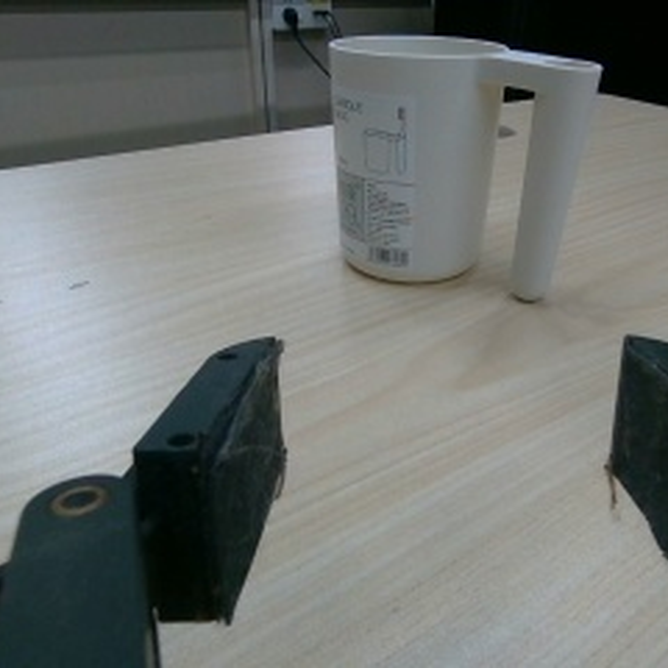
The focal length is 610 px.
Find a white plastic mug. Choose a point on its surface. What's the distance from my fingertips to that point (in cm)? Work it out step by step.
Where the fingertips would meet: pixel (452, 374), depth ~ 11.4 cm
White plastic mug: pixel (418, 154), depth ~ 24.1 cm
Ahead = object depth - fingertip depth = 24.1 - 11.4 = 12.7 cm
Right of the fingertips ~ -0.2 cm
Down from the fingertips ~ -7.9 cm
Distance = sqrt(ahead**2 + right**2 + down**2) = sqrt(12.7**2 + (-0.2)**2 + (-7.9)**2) = 15.0 cm
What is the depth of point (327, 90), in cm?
168.7
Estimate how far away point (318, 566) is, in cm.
15.0
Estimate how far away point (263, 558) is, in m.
0.152
